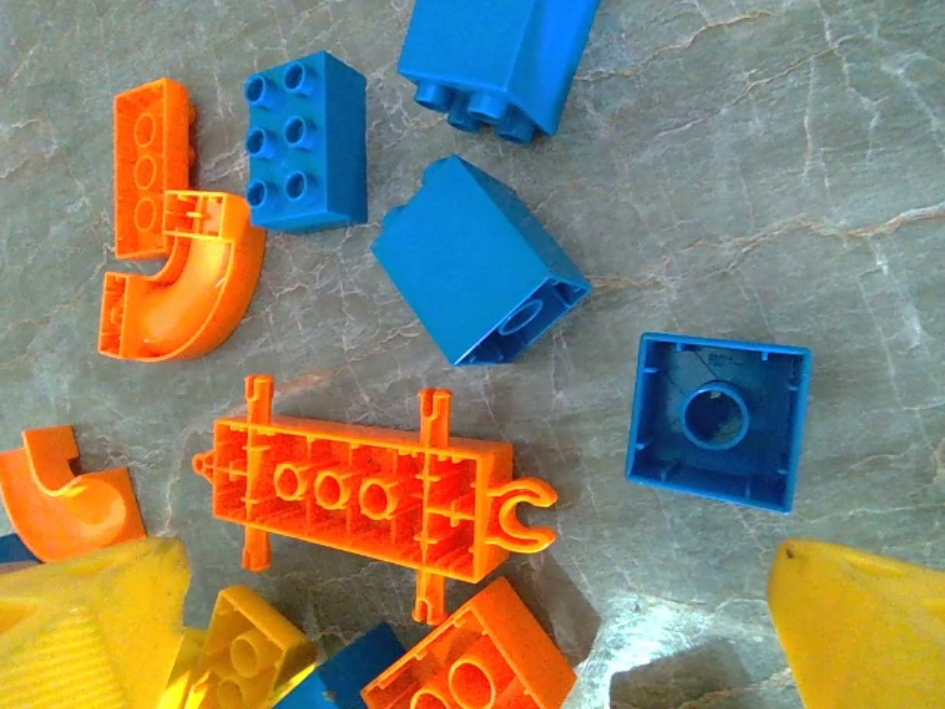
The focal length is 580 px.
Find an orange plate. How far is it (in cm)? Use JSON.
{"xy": [428, 505], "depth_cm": 14.6}
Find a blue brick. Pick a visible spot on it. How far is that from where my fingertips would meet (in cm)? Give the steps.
Where the fingertips would meet: pixel (480, 566), depth ≈ 9.3 cm
Blue brick: pixel (719, 405), depth ≈ 12.2 cm
Forward = object depth - fingertip depth = 12.2 - 9.3 = 2.9 cm
Right of the fingertips ≈ 5.1 cm
Down from the fingertips ≈ -2.3 cm
Distance = sqrt(forward^2 + right^2 + down^2) = sqrt(2.9^2 + 5.1^2 + (-2.3)^2) = 6.3 cm
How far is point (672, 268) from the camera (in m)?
0.141
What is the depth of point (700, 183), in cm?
13.7
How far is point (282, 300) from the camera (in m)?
0.201
